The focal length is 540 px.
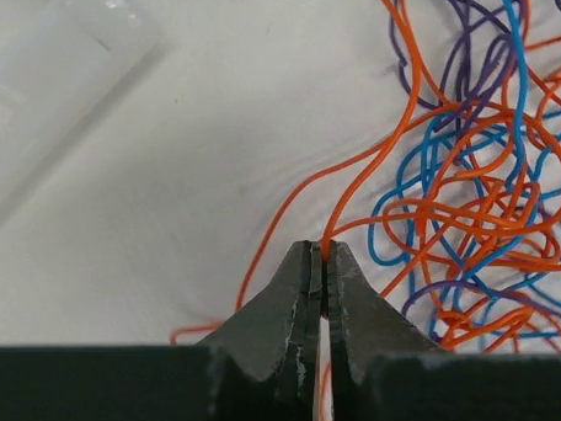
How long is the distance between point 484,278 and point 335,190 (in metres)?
0.061

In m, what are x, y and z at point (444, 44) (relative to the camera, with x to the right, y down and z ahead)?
(0.058, -0.059, 0.187)

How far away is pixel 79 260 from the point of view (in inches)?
8.06

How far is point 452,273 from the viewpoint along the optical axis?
0.187m

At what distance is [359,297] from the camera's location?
0.102m

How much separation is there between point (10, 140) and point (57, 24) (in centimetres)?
4.0

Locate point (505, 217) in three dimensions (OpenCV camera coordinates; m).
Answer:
(0.077, 0.003, 0.182)

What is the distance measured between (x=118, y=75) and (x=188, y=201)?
5.1cm

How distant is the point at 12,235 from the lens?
0.681 feet

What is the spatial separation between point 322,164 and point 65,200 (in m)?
0.095

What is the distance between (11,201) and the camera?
0.207 metres

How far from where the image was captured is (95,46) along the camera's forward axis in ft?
0.533

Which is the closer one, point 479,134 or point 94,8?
point 94,8

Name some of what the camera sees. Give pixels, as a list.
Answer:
- orange wire (381,152)

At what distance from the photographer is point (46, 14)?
15.2cm

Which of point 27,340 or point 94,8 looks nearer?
point 94,8

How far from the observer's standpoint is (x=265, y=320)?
0.092m
